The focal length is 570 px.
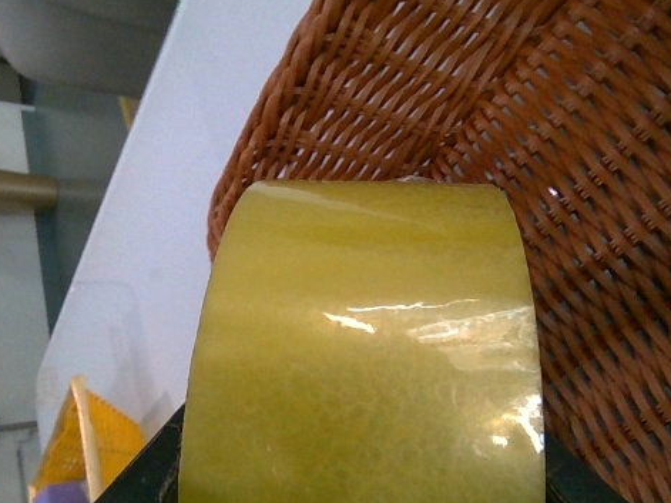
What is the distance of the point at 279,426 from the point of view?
0.236 feet

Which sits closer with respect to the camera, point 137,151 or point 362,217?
point 362,217

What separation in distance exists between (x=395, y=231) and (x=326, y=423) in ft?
0.104

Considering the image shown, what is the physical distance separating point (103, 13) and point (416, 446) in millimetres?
1173

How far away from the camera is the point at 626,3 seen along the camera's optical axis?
0.539 ft

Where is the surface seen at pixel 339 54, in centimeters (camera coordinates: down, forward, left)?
(-6.4, 18.8, -0.1)

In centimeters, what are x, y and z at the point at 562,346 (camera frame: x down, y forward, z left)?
(2.9, 17.5, -6.9)

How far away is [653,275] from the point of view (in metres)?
0.158

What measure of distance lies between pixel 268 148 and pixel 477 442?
6.29 inches

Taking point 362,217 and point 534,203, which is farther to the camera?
point 534,203

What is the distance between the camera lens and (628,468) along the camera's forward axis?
158 millimetres

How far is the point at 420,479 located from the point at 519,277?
0.104ft

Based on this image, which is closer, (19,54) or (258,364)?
(258,364)

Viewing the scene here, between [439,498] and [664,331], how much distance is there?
4.51 inches

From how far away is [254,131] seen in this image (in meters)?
0.209

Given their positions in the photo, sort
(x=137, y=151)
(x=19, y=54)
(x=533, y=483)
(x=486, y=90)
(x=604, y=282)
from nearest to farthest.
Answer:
(x=533, y=483) < (x=604, y=282) < (x=486, y=90) < (x=137, y=151) < (x=19, y=54)

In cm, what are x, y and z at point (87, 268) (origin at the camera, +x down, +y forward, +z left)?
(1.9, 63.4, 28.5)

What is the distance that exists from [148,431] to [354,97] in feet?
1.210

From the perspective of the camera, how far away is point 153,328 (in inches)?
18.33

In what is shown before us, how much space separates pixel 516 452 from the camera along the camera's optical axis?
71mm

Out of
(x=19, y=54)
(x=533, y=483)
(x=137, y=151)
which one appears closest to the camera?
(x=533, y=483)

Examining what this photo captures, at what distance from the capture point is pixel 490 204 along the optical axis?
0.095 meters

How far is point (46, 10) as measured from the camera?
3.310ft
